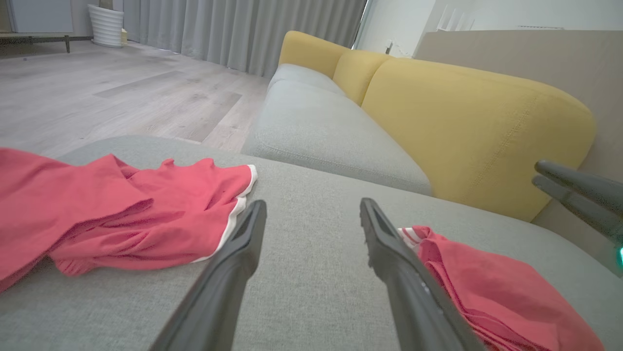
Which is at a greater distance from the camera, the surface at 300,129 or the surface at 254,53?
The surface at 254,53
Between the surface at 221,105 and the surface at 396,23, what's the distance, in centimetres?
Approx. 170 cm
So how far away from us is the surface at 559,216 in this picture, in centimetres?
Approx. 67 cm
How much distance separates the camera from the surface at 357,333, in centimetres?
Approx. 20 cm
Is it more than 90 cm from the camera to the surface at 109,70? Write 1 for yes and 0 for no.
1
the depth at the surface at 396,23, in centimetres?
Approx. 209 cm
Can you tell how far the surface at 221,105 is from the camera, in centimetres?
Approx. 180 cm
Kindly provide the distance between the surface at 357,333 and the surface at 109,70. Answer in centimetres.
Approx. 247 cm
